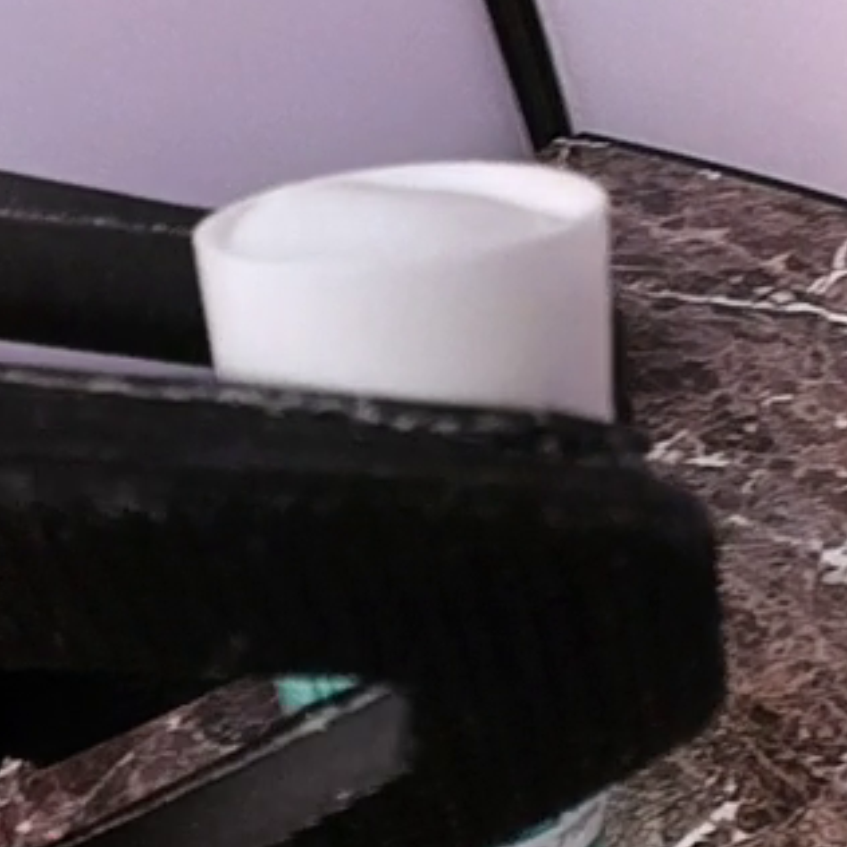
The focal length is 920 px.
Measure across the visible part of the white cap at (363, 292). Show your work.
True size ≈ 2.3 cm
Opposite edges: (202, 292), (609, 292)
Size in pixels = 609 - 202 = 407 px
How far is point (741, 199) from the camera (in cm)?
59.3
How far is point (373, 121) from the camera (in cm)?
65.2
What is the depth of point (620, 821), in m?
0.347
